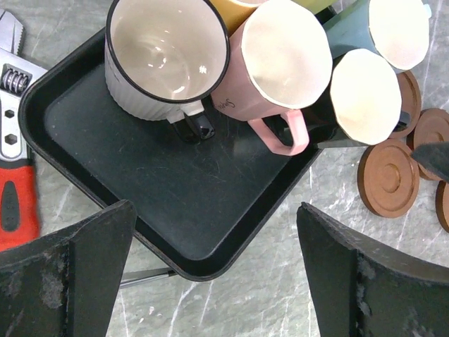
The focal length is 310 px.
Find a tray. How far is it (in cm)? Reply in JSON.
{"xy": [206, 190], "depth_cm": 32.3}
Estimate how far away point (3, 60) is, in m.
0.244
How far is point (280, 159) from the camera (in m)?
0.359
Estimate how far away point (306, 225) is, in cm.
13.1
